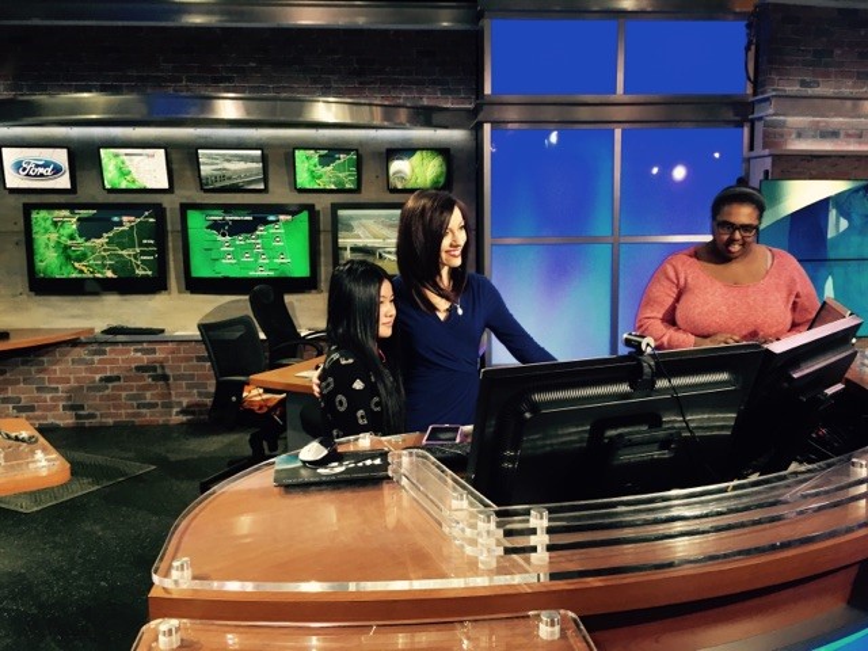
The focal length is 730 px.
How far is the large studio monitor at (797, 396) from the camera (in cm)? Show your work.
Edges: (859, 318), (736, 476)
Real size ≈ 43.7 cm
Size in pixels = √((859 - 736)² + (476 - 318)²) = 200 px
Distance = focal length · real size / size in pixels = 730 · 43.7 / 200 = 159.5 cm
